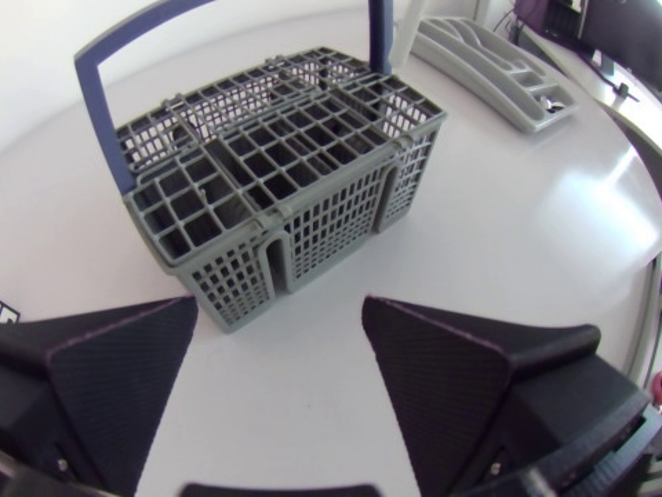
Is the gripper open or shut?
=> It is open.
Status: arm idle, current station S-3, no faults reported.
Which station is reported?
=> Station S-3
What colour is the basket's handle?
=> The basket's handle is blue.
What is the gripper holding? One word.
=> Nothing
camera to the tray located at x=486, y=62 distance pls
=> 0.452 m
